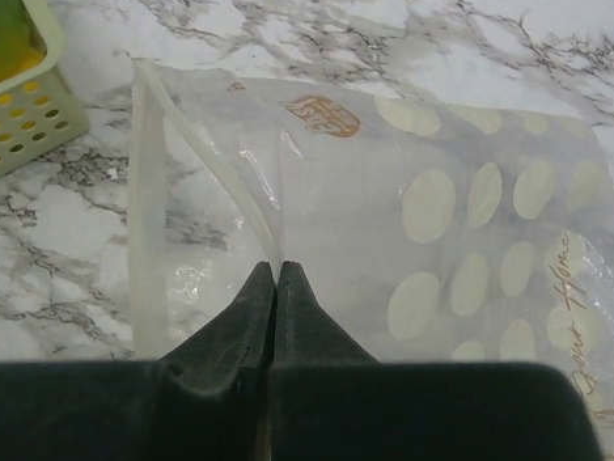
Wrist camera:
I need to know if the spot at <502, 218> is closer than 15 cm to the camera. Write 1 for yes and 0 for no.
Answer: 0
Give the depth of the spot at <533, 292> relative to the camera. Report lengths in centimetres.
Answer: 32.1 cm from the camera.
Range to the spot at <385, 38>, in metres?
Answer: Around 0.374 m.
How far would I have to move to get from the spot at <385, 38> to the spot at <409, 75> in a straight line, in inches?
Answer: Estimated: 1.4 in.
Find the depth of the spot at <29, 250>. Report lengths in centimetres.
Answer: I'd estimate 31.4 cm.
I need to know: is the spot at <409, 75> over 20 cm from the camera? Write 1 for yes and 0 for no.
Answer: 1
